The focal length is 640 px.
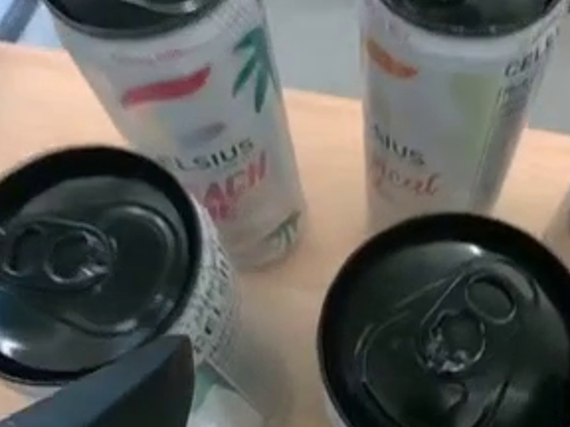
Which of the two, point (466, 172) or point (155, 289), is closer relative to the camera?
point (155, 289)

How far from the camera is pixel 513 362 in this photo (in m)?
0.118

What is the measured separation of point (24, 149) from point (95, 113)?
40 mm

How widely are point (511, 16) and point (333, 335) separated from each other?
9.2 centimetres

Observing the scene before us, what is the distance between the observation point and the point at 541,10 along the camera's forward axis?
0.156m

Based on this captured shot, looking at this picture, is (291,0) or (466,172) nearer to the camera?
(466,172)

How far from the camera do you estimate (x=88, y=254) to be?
139mm

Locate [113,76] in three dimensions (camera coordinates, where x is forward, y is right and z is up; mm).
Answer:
(176, -43, 35)

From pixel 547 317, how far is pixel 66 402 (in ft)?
0.289

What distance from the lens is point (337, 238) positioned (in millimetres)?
302

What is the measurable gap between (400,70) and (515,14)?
0.032 m

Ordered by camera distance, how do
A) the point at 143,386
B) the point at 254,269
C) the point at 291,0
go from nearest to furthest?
the point at 143,386 → the point at 254,269 → the point at 291,0

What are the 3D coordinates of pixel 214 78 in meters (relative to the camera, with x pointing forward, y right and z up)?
(0.179, -0.018, 0.036)

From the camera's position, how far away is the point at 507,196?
0.985 feet

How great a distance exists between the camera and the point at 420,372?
119 millimetres

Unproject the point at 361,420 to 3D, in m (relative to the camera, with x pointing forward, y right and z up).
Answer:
(0.118, 0.014, -0.039)

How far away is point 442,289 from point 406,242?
13 mm

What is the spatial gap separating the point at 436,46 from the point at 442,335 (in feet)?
0.244

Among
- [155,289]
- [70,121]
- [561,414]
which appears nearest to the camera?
[561,414]

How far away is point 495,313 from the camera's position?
0.123 metres

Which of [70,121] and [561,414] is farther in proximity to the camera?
[70,121]

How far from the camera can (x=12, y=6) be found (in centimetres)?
176.1

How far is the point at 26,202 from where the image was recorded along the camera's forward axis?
148 mm
